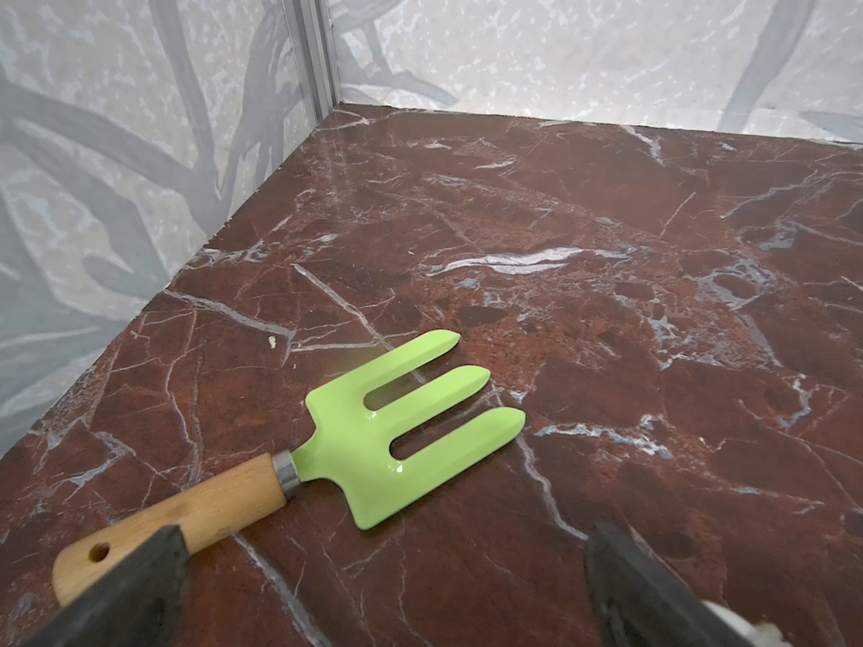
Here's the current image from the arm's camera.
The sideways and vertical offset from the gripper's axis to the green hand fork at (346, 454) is 17 mm left and 43 mm down.
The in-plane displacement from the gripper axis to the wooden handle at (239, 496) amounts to 58 mm left and 41 mm down.
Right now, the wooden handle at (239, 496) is 86 mm from the gripper tips.
